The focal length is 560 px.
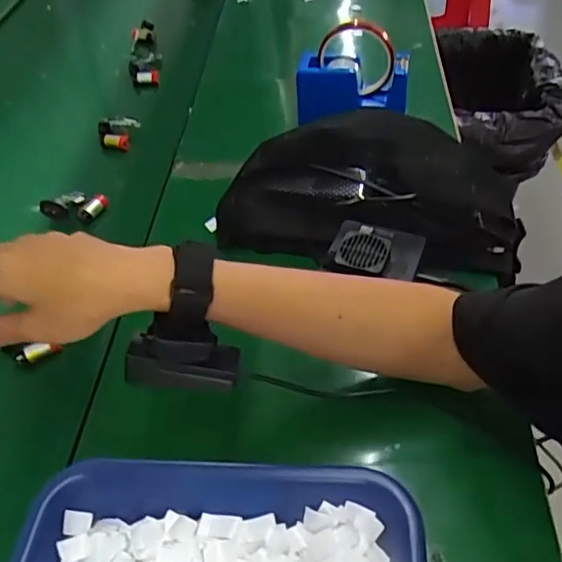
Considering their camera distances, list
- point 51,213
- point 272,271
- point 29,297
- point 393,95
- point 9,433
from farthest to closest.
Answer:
point 393,95
point 51,213
point 9,433
point 272,271
point 29,297

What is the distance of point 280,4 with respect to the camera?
3.382ft

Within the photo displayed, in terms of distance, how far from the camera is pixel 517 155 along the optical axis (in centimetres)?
108.0

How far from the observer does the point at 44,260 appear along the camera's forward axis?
0.34 m

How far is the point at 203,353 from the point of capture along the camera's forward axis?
1.148ft

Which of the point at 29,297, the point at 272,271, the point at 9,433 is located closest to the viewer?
the point at 29,297

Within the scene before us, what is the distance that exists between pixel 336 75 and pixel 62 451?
50.4cm

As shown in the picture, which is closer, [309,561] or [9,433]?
[309,561]

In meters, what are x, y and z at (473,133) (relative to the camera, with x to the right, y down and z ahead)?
(0.356, -0.272, 1.049)

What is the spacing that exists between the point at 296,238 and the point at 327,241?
0.03 meters

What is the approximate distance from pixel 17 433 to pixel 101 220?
242 mm

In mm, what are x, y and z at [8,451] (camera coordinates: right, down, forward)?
(-260, 162, 535)

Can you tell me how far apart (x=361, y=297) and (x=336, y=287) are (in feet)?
0.06

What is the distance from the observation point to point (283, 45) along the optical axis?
1146 millimetres

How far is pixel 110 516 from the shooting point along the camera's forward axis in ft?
1.27

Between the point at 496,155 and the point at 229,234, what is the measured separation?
2.318ft

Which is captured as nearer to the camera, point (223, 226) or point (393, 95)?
point (223, 226)

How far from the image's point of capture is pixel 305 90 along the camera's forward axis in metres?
0.68

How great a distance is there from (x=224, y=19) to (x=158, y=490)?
0.91 metres

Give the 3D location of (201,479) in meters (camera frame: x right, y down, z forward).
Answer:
(-0.054, 0.135, 0.381)

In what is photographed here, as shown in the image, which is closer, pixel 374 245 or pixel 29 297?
pixel 29 297

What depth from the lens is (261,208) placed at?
0.55 m

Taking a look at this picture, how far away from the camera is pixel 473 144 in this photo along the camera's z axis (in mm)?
1054
